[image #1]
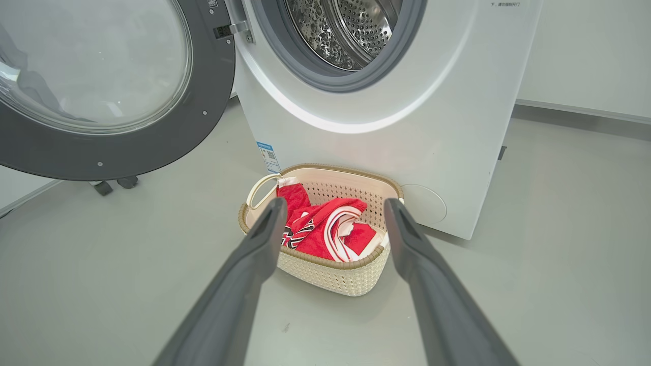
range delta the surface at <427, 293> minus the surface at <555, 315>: -298 millimetres
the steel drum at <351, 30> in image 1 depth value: 425 millimetres
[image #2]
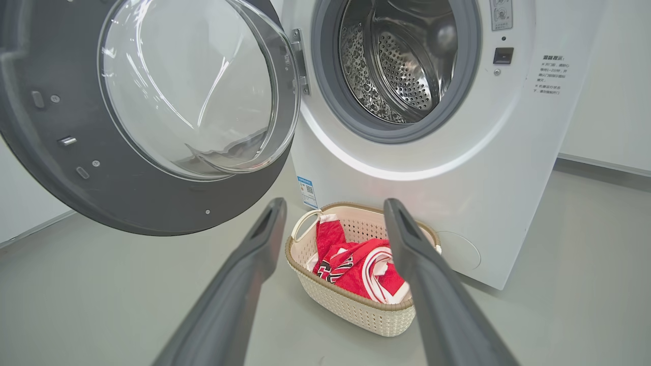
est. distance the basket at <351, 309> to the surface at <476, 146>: 361 millimetres
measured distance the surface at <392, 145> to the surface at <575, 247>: 524 millimetres
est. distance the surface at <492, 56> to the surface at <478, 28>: 43 millimetres
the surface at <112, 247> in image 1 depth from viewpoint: 688 millimetres
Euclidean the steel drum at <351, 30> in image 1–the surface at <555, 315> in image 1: 578 millimetres
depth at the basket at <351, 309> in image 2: 465 millimetres
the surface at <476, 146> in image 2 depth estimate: 404 millimetres
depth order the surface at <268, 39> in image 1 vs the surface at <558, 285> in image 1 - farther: the surface at <268, 39> in image 1
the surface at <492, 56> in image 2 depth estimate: 340 millimetres
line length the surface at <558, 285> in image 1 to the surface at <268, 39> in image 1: 703 millimetres
